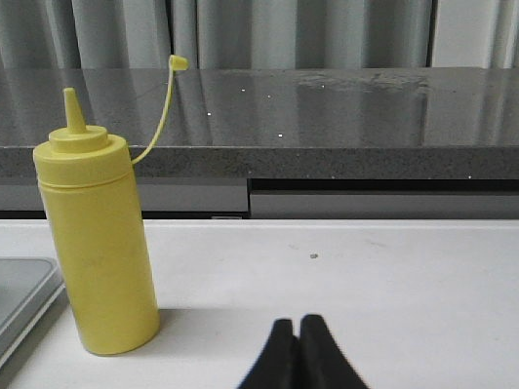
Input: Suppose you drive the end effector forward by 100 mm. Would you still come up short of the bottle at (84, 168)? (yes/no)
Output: yes
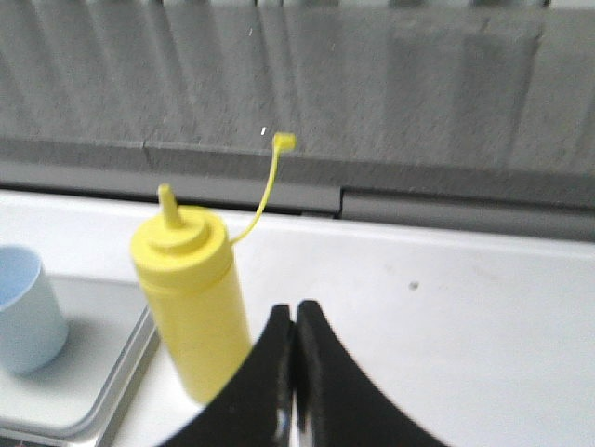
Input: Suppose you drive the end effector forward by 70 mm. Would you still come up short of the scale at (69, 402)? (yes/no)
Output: yes
